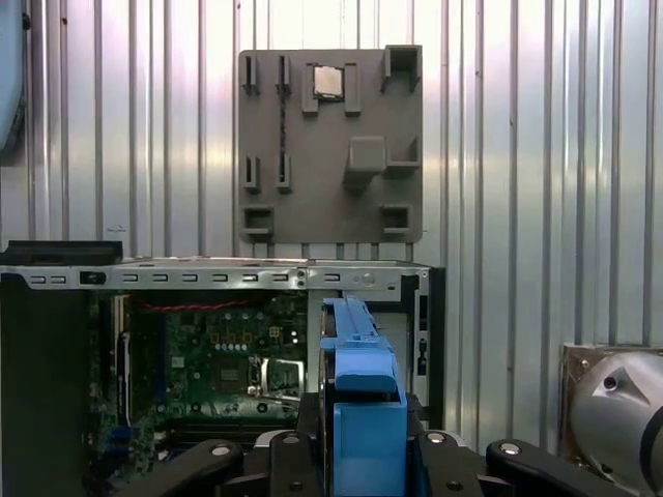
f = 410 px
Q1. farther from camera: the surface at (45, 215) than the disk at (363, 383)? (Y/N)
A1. Y

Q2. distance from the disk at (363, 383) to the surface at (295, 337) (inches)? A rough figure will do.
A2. approx. 14 in

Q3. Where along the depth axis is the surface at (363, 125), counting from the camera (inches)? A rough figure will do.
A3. approx. 18 in

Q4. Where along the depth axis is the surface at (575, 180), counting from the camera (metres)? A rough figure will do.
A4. approx. 0.47 m

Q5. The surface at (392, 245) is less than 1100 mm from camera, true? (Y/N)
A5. Y

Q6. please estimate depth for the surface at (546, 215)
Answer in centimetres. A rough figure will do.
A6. approx. 47 cm

